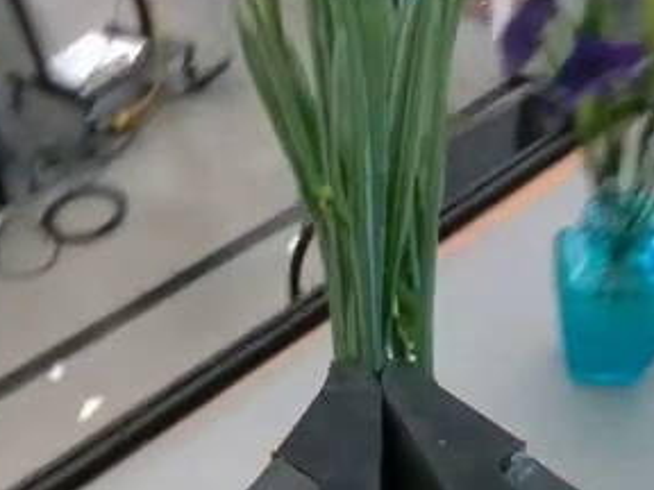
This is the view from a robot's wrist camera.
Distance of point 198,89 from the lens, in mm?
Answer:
2980 mm
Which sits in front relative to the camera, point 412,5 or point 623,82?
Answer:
Point 412,5
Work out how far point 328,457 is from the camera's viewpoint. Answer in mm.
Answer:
72 mm
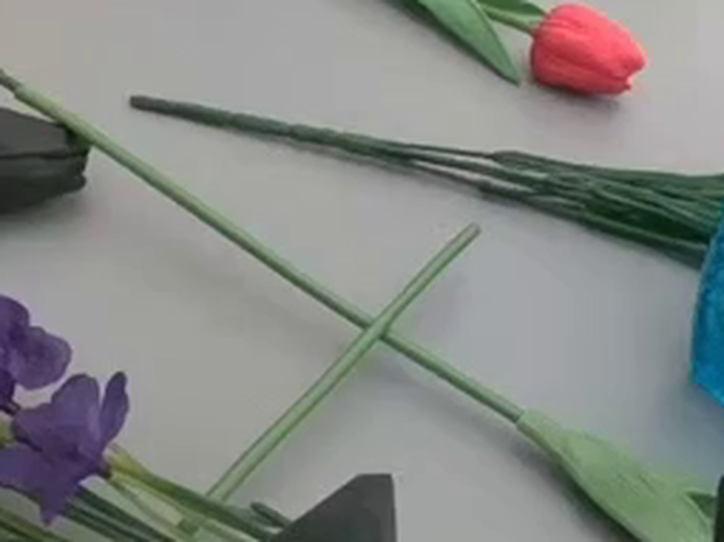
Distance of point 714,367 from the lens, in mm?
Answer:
260 mm
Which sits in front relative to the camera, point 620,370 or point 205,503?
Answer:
Point 205,503
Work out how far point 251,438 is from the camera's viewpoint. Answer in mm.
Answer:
242 mm
